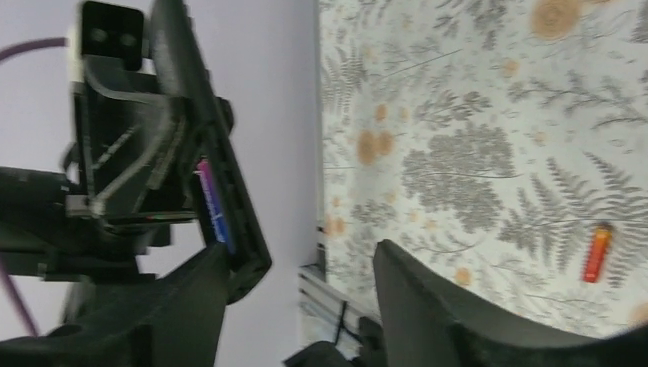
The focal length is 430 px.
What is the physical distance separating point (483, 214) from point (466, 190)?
0.030 m

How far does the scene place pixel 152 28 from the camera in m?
0.216

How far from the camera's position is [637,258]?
0.300 meters

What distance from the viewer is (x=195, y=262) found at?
0.118 metres

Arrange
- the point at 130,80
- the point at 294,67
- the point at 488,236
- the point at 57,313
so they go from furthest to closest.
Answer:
the point at 294,67 > the point at 57,313 > the point at 488,236 > the point at 130,80

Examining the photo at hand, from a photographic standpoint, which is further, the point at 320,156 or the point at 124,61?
the point at 320,156

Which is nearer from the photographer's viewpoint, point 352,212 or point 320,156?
point 352,212

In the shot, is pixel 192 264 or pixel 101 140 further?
pixel 101 140

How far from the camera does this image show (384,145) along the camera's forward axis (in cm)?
54.1

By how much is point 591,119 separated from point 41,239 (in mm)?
395

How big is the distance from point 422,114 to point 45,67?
51.0 cm

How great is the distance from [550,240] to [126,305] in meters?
0.350

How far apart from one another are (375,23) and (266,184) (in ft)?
1.108

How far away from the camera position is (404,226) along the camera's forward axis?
0.521m

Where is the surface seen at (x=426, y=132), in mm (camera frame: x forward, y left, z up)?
(474, -110, 55)

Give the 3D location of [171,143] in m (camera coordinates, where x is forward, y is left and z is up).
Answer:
(0.180, 0.065, 0.017)

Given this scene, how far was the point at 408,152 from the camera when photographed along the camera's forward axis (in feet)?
1.651

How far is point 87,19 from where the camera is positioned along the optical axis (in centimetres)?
26.8

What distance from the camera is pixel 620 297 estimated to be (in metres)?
0.310

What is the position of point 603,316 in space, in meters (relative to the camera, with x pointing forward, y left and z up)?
(0.321, -0.205, -0.098)

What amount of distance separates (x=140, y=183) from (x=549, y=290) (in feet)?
1.069

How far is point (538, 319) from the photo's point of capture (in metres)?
0.369

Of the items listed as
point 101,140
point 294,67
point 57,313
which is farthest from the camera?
point 294,67
